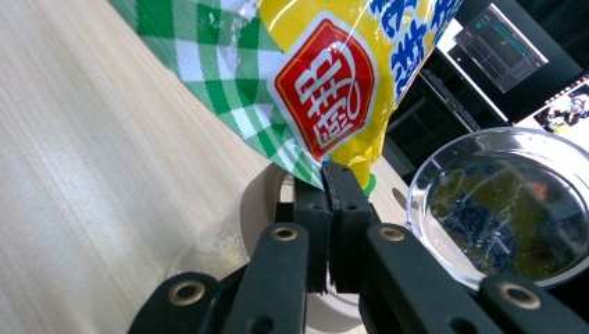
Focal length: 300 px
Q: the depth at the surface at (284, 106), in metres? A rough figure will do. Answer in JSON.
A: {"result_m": 0.08}
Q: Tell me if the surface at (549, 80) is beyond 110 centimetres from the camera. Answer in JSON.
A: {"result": true}
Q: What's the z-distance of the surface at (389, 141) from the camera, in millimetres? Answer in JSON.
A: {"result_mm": 1835}
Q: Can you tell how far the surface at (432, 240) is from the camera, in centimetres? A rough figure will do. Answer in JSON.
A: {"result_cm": 15}
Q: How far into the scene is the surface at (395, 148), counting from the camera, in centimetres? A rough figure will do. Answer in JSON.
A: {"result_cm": 184}
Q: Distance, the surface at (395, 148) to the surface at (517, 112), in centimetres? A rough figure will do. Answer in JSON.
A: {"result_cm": 63}
